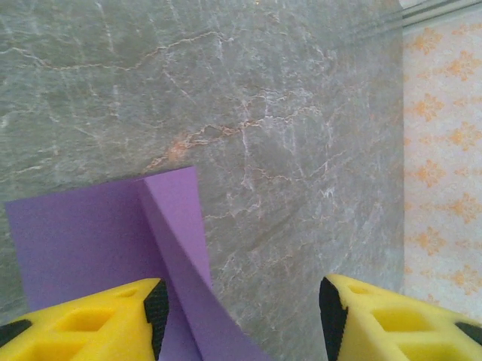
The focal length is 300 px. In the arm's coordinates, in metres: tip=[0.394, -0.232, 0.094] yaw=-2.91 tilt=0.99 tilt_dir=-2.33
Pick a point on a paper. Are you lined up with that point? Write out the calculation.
Paper: pixel (86, 241)
Spot straight below the gripper: (118, 257)
Offset right in the picture ≈ -0.015 m
Offset up in the picture ≈ 0.011 m
Picture right, in the arm's axes = (cos(yaw), sin(yaw)) = (cos(-2.91), sin(-2.91)) = (-0.973, -0.230)
Picture up, in the arm's axes = (-sin(yaw), cos(yaw)) = (0.230, -0.973)
Move = offset right × picture right + offset up × picture up = -0.015 × (-0.973, -0.230) + 0.011 × (0.230, -0.973) = (0.017, -0.007) m
Goal = tip + move = (0.394, -0.232) + (0.017, -0.007) = (0.411, -0.239) m
Distance to move = √(0.017² + (-0.007)²) = 0.018 m
Lined up (within 0.02 m)? 0.018 < 0.02, so yes
